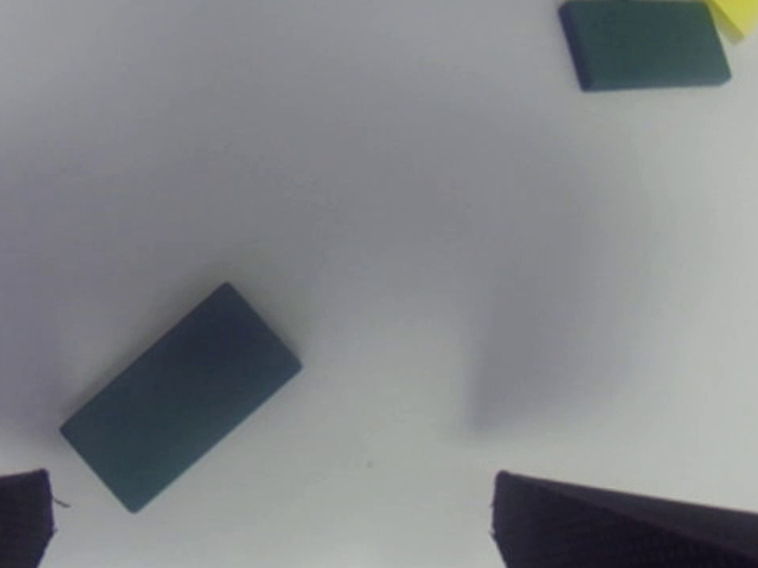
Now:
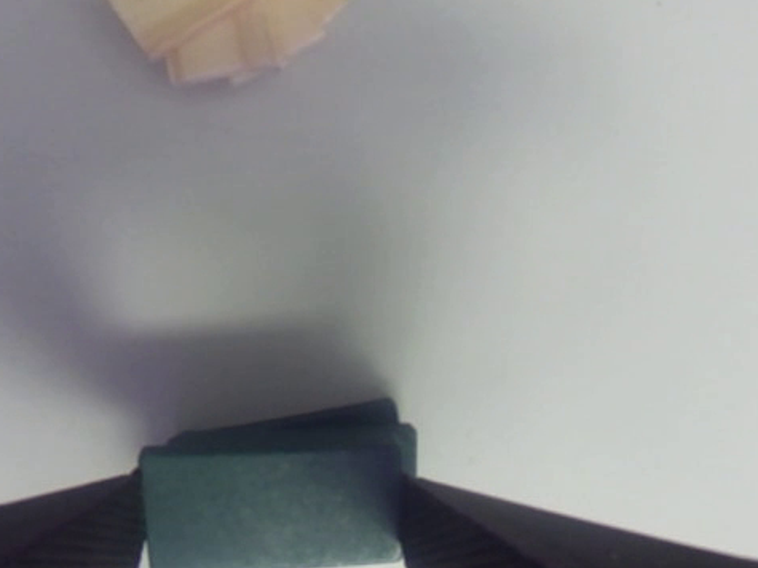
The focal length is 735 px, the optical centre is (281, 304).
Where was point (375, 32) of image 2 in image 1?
out of view
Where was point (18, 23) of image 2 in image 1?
out of view
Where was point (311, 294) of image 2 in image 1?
out of view
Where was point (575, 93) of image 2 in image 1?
out of view
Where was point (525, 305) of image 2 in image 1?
[26, 19]
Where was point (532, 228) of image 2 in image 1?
out of view
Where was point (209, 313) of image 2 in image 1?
out of view
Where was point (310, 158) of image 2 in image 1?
out of view
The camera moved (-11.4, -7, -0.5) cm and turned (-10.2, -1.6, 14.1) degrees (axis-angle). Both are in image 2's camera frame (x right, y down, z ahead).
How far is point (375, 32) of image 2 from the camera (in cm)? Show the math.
In image 1: out of view, so can't triangulate
Estimated depth ≈ 13.1 cm
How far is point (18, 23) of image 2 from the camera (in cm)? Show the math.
In image 1: out of view, so can't triangulate
Estimated depth ≈ 12.9 cm
